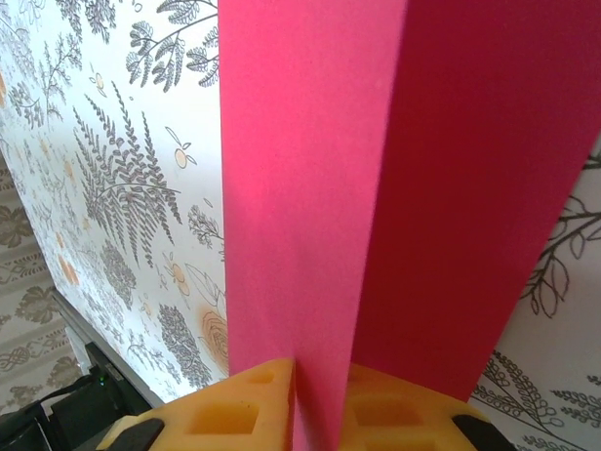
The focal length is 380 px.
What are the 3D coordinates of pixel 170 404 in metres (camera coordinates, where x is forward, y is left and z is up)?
(0.067, 0.023, -0.032)

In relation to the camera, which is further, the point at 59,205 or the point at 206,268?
the point at 59,205

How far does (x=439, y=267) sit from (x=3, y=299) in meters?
0.738

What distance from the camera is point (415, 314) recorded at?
80 millimetres

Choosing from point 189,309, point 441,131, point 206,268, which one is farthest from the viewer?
point 189,309

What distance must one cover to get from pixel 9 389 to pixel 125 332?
48.2 centimetres

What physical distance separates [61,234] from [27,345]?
0.379 meters

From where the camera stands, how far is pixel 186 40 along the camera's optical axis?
120 mm

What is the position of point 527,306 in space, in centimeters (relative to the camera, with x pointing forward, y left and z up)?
(7.1, -4.3, -1.5)

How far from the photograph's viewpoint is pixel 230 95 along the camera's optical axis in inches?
4.18

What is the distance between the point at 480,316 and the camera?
0.076 meters

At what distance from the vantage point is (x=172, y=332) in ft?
0.756

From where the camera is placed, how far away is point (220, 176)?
132mm

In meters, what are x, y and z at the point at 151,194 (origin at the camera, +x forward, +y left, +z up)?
(0.181, 0.071, 0.015)

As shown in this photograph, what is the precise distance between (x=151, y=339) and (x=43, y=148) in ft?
0.619

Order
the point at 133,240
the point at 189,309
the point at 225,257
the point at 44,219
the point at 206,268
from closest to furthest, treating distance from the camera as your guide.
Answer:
1. the point at 225,257
2. the point at 206,268
3. the point at 189,309
4. the point at 133,240
5. the point at 44,219

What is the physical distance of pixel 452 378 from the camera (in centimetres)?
8.4

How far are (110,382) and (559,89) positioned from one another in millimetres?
474

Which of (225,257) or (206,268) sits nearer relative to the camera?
(225,257)

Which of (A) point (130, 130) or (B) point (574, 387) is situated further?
(A) point (130, 130)

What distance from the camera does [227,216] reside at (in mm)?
130

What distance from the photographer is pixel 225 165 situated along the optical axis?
12.0cm

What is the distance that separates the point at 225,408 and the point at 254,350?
2.43 inches
